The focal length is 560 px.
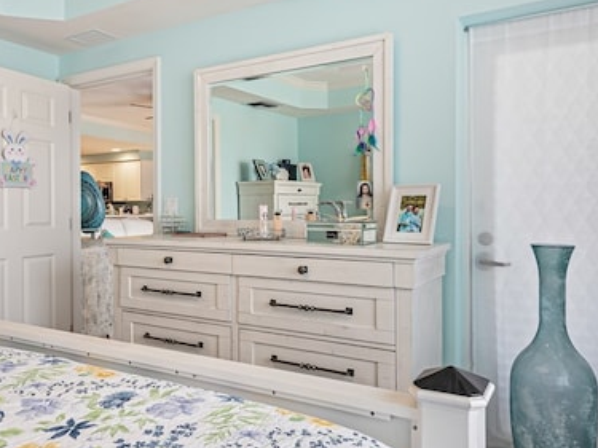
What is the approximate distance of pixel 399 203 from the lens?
8.48ft

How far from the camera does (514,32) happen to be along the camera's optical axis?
260 centimetres

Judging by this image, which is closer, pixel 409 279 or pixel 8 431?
pixel 8 431

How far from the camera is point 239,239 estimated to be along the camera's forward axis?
2755 mm

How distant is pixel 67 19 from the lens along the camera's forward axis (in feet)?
10.9

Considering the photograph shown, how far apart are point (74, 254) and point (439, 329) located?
8.48ft

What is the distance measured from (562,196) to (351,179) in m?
0.93

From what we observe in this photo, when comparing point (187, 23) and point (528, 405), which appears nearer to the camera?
point (528, 405)

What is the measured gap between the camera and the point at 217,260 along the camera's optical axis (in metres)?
2.50

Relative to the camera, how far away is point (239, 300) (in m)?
2.43

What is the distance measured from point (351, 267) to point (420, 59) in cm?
110

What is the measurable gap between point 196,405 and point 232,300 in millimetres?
1392

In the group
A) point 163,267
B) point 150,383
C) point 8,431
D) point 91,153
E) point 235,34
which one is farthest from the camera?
point 91,153

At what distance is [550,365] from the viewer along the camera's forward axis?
6.80ft

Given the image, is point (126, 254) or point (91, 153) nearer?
point (126, 254)

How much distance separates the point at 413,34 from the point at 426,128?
447 millimetres

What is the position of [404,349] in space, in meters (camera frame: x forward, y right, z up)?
(2.07, 0.39, -0.47)

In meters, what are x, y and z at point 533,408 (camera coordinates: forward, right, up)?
(2.07, 0.87, -0.69)

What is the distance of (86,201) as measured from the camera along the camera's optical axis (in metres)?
4.47

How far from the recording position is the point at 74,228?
12.6 ft

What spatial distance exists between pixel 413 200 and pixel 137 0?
1830 millimetres

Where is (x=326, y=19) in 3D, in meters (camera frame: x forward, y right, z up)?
(2.92, 0.13, 1.03)

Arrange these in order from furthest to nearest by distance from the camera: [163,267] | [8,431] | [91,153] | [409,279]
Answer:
[91,153] → [163,267] → [409,279] → [8,431]
